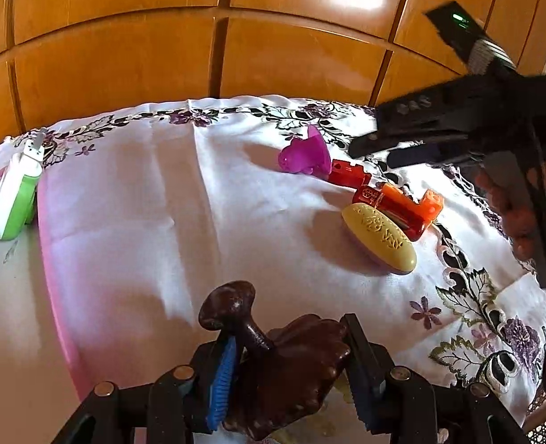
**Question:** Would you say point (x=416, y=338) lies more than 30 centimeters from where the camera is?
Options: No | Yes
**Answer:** No

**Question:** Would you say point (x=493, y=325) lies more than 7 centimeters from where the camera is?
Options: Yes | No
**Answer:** Yes

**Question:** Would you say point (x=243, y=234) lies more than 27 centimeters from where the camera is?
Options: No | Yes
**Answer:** No

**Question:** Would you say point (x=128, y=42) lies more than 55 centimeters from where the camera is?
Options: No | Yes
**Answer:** No

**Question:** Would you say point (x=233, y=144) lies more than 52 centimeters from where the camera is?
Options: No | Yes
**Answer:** No

